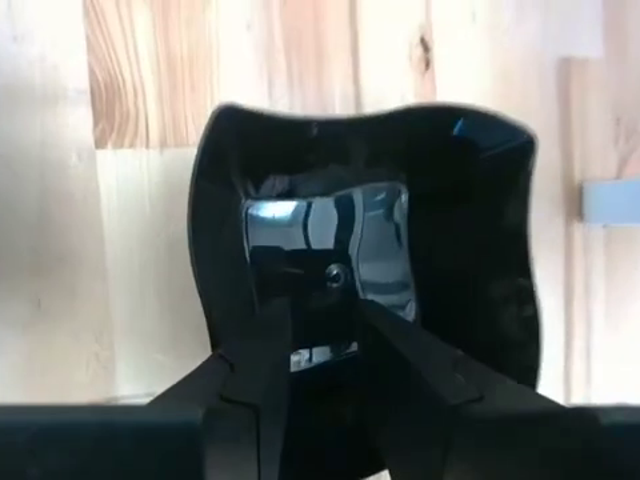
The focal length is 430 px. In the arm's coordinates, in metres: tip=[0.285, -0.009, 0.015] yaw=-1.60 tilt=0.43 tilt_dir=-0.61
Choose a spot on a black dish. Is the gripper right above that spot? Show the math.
Black dish: at (363, 267)
Spot straight below the gripper: (310, 308)
Offset right in the picture ≈ 0.016 m
Offset up in the picture ≈ 0.011 m
Picture right, in the arm's axes = (cos(yaw), sin(yaw)) = (cos(-1.60), sin(-1.60)) = (-0.029, -1.000)
Picture up, in the arm's axes = (-sin(yaw), cos(yaw)) = (1.000, -0.029)
Move = offset right × picture right + offset up × picture up = 0.016 × (-0.029, -1.000) + 0.011 × (1.000, -0.029) = (0.011, -0.016) m
Target = tip + move = (0.285, -0.009) + (0.011, -0.016) = (0.296, -0.025) m
Length of the move = √(0.011² + (-0.016)²) = 0.019 m
Lined up (within 0.02 m)? 0.019 < 0.02, so yes
